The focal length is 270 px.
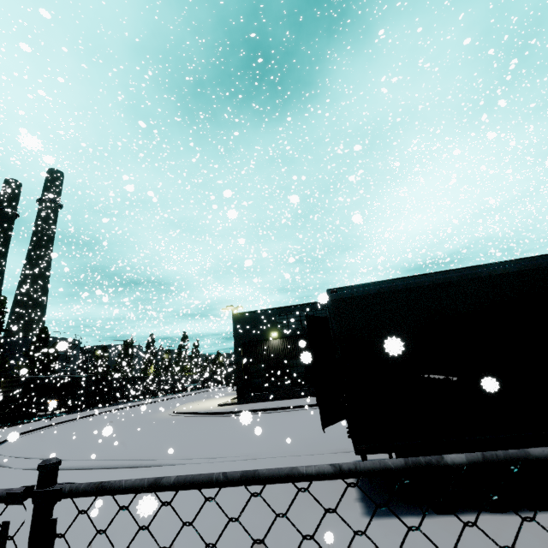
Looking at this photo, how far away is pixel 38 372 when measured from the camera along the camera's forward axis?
46688mm

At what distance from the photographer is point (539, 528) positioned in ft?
11.6

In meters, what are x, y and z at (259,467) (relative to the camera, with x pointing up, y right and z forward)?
(-5.02, -0.37, 7.12)

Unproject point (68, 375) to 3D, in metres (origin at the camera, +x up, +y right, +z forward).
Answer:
(-13.86, -28.14, 37.44)

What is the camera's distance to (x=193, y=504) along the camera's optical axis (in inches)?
211

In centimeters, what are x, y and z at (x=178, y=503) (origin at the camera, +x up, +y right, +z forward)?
(-460, -192, 550)

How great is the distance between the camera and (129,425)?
2075cm

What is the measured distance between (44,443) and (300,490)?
76.2 feet

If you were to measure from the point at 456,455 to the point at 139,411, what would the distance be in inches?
1494

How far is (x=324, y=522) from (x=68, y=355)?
225 ft

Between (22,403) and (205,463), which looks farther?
(22,403)

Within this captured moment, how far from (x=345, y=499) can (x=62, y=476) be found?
8673mm

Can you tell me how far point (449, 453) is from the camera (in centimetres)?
438

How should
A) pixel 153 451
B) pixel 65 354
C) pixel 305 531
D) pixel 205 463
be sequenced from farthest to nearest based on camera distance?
pixel 65 354, pixel 153 451, pixel 205 463, pixel 305 531

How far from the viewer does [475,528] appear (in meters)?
3.66

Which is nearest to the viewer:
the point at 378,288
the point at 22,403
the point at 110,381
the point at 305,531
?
the point at 305,531

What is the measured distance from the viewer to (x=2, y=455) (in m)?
12.9

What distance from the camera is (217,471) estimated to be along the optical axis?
7156mm

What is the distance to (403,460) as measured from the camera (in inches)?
31.1

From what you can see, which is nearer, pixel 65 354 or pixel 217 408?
pixel 217 408

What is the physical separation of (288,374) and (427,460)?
2430 centimetres

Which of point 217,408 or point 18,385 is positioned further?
point 18,385

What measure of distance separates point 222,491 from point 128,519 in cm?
177
